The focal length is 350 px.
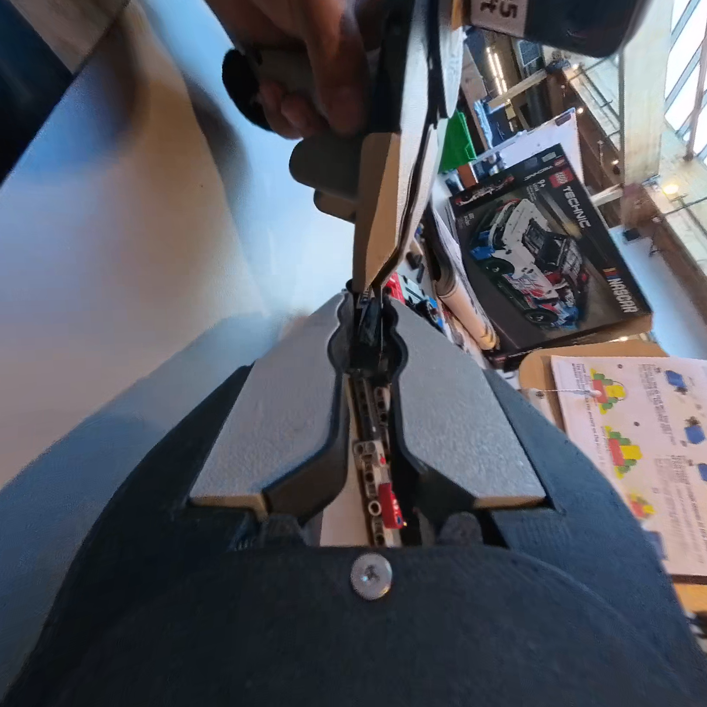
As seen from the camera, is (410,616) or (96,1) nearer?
(410,616)

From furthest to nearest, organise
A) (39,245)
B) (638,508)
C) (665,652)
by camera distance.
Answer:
(638,508) > (39,245) > (665,652)

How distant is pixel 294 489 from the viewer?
0.224 ft

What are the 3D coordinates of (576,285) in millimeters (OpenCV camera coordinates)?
(406, -127, 607)

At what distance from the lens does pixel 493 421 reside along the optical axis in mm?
79

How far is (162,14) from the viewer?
7.24 inches

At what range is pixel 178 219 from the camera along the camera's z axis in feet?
0.512

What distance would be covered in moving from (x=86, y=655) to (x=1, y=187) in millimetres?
126

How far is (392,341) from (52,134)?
137 millimetres

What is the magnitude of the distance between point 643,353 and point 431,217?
39.1cm

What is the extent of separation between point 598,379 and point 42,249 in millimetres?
624

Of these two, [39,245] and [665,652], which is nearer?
[665,652]

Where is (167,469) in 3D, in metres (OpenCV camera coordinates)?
(-0.036, 0.022, 0.072)

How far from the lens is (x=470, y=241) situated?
77.7 cm

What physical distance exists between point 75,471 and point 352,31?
188 mm

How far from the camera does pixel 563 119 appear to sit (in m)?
2.658

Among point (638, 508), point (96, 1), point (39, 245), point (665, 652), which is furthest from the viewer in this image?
point (96, 1)

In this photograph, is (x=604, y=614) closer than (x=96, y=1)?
Yes

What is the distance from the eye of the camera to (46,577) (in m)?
0.095

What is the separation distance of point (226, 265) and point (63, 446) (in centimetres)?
10.0

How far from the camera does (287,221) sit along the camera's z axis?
22.7cm

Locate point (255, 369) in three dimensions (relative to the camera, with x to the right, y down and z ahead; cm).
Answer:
(-2.5, 0.4, 9.6)

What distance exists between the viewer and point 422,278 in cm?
45.4
